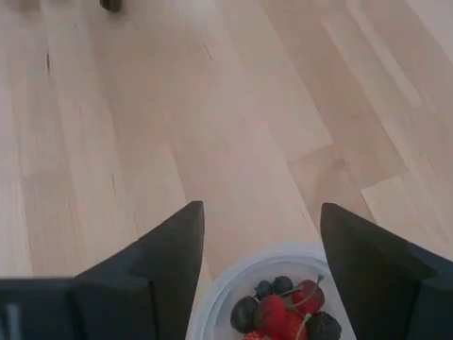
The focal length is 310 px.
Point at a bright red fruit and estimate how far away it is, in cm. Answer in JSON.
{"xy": [308, 297], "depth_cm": 21.1}
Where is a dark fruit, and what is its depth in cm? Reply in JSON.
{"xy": [243, 312], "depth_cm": 21.3}
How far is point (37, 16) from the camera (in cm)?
35.0
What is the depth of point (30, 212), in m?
0.270
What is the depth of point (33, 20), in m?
0.349
